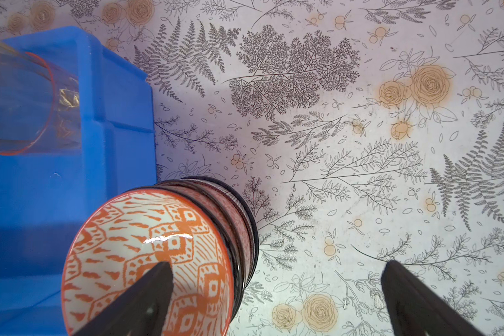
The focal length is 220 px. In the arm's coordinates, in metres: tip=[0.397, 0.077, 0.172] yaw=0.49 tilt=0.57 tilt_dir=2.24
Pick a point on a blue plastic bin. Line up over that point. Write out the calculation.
Blue plastic bin: at (36, 195)
Going straight down, the gripper lands at: (291, 210)
Error right in the image ≈ -0.332 m
Error up in the image ≈ 0.016 m
Image right, in the arm's axes = (cos(yaw), sin(yaw)) = (cos(0.49), sin(0.49)) = (0.882, 0.471)
Image up, in the arm's axes = (-sin(yaw), cos(yaw)) = (-0.471, 0.882)
Move = error right · image right + error up · image up = -0.332 · (0.882, 0.471) + 0.016 · (-0.471, 0.882) = (-0.300, -0.142) m
Goal = tip + move = (0.397, 0.077) + (-0.300, -0.142) = (0.097, -0.065) m
Distance to move = √((-0.300)² + (-0.142)²) = 0.332 m
Lined up before the move (within 0.02 m)? 0.332 ≥ 0.02, so no
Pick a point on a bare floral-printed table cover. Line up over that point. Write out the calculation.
Bare floral-printed table cover: at (353, 85)
Going straight down, the gripper lands at: (291, 210)
Error right in the image ≈ 0.073 m
Error up in the image ≈ 0.133 m
Image right, in the arm's axes = (cos(yaw), sin(yaw)) = (cos(0.49), sin(0.49)) = (0.882, 0.471)
Image up, in the arm's axes = (-sin(yaw), cos(yaw)) = (-0.471, 0.882)
Move = error right · image right + error up · image up = 0.073 · (0.882, 0.471) + 0.133 · (-0.471, 0.882) = (0.002, 0.152) m
Goal = tip + move = (0.397, 0.077) + (0.002, 0.152) = (0.399, 0.229) m
Distance to move = √(0.002² + 0.152²) = 0.152 m
Lined up before the move (within 0.02 m)? 0.152 ≥ 0.02, so no
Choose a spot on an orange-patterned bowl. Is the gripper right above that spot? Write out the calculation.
Orange-patterned bowl: at (148, 227)
Going straight down, the gripper lands at: (291, 210)
Error right in the image ≈ -0.116 m
Error up in the image ≈ -0.001 m
Image right, in the arm's axes = (cos(yaw), sin(yaw)) = (cos(0.49), sin(0.49)) = (0.882, 0.471)
Image up, in the arm's axes = (-sin(yaw), cos(yaw)) = (-0.471, 0.882)
Move = error right · image right + error up · image up = -0.116 · (0.882, 0.471) + (-0.001) · (-0.471, 0.882) = (-0.102, -0.056) m
Goal = tip + move = (0.397, 0.077) + (-0.102, -0.056) = (0.295, 0.021) m
Distance to move = √((-0.102)² + (-0.056)²) = 0.116 m
Lined up (within 0.02 m)? 0.116 ≥ 0.02, so no
